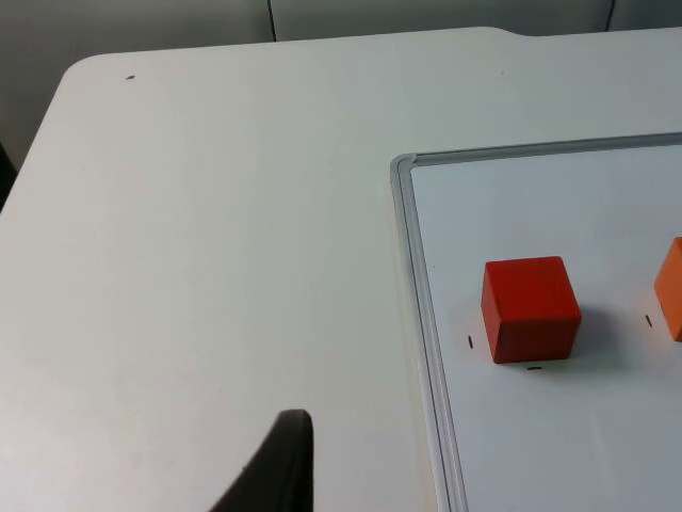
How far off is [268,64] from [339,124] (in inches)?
5.64

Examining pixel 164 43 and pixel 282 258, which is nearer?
pixel 282 258

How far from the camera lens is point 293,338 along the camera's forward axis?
0.475 metres

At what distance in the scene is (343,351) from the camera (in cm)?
46.5

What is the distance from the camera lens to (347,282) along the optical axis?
508mm

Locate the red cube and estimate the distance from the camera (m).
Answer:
(529, 306), 0.410 m

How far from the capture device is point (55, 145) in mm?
653

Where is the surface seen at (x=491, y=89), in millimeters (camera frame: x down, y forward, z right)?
(-181, 667, 149)

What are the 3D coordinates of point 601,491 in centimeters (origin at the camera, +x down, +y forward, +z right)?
(13.0, 38.4, 15.0)

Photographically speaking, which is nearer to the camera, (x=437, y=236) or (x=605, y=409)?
(x=605, y=409)

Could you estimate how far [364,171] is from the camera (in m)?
0.596

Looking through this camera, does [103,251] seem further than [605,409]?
Yes

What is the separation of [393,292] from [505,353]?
101 mm

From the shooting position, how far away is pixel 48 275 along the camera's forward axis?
1.748ft

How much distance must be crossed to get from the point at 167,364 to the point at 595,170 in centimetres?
38.8

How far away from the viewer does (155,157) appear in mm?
630

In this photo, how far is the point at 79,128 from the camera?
26.40 inches

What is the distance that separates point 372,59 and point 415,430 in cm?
44.9
